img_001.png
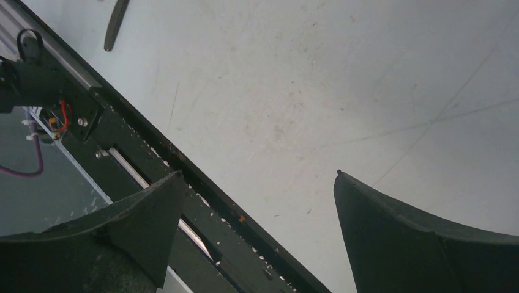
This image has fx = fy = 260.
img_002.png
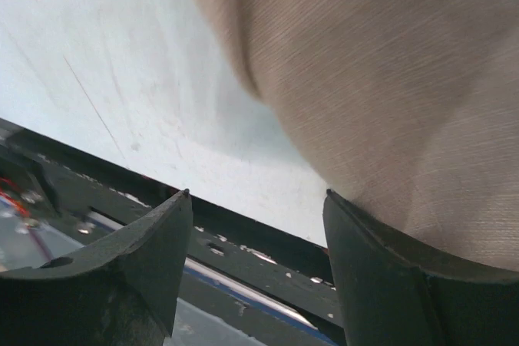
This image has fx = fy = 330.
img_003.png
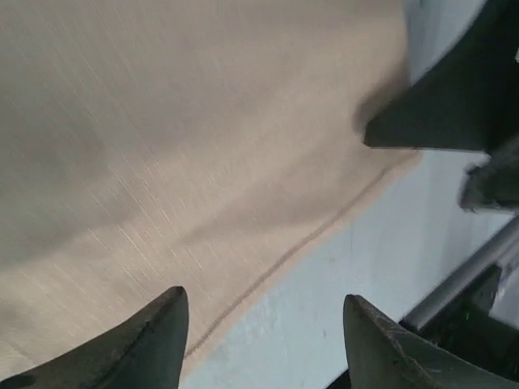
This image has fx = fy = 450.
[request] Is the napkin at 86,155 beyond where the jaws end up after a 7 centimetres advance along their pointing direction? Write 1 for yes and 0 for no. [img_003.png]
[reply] 0
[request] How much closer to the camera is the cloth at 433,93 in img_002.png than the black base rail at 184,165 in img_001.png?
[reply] 25.8 centimetres
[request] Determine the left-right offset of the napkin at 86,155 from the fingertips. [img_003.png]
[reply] left: 6.0 centimetres
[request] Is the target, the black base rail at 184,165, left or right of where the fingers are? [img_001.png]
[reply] left
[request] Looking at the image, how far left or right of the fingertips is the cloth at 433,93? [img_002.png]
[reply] right: 5.4 centimetres
